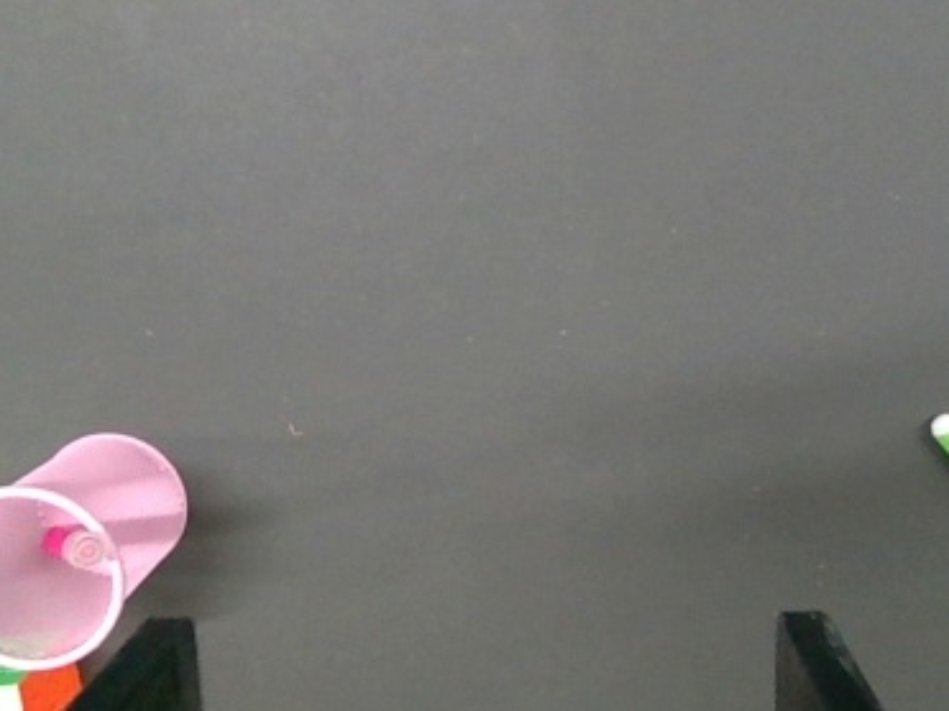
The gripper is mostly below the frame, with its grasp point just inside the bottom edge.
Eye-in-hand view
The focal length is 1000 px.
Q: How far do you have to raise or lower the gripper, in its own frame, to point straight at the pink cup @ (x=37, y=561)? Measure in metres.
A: 0.103m down
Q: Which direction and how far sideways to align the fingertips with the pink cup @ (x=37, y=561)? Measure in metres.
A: 0.259m left
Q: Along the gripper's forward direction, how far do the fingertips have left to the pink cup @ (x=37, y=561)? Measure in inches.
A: ~13.4in
